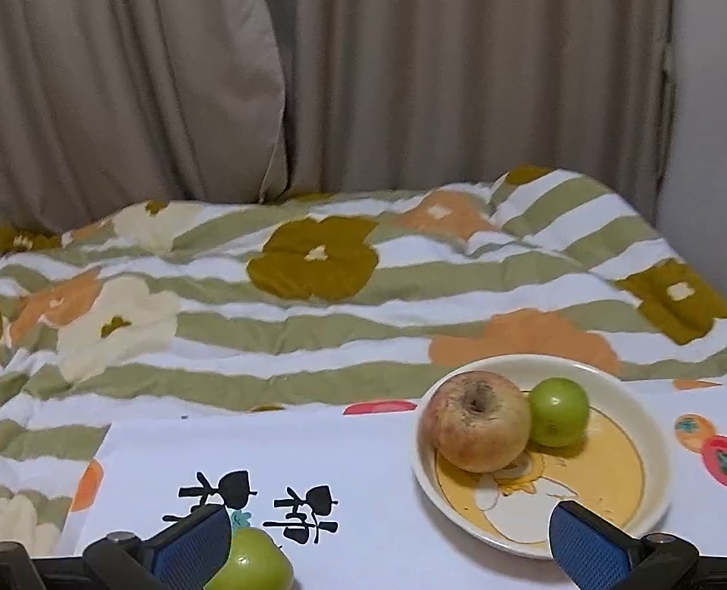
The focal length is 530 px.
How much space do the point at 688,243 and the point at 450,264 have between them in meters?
0.797

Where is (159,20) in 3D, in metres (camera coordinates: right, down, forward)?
(-0.495, -0.694, 1.121)

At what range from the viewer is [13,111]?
1.208 metres

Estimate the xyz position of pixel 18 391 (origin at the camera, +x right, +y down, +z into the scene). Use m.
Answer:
(-0.617, 0.144, 0.797)

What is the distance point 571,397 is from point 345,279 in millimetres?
635

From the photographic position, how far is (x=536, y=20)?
3.947 ft

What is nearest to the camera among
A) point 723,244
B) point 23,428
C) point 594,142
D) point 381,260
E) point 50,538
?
point 50,538

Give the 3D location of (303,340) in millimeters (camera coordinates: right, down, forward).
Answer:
(-98, 73, 859)

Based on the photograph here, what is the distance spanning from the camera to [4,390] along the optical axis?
79.2cm

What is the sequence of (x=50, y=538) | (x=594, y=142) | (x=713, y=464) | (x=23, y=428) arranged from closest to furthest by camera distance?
(x=713, y=464)
(x=50, y=538)
(x=23, y=428)
(x=594, y=142)

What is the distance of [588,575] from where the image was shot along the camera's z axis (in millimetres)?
104

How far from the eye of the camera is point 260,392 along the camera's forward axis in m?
0.775

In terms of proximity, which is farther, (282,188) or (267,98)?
(282,188)

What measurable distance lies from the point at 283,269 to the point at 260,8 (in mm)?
596

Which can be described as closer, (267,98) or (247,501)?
(247,501)

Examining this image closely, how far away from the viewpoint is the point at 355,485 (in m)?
0.376

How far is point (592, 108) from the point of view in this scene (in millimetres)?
1336

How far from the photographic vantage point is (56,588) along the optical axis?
3.04 inches

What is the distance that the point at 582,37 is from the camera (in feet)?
4.067

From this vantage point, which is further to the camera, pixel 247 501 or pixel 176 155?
pixel 176 155

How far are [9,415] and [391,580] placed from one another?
2.506 feet

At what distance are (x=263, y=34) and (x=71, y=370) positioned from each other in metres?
0.789

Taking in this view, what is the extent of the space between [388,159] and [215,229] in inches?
19.77
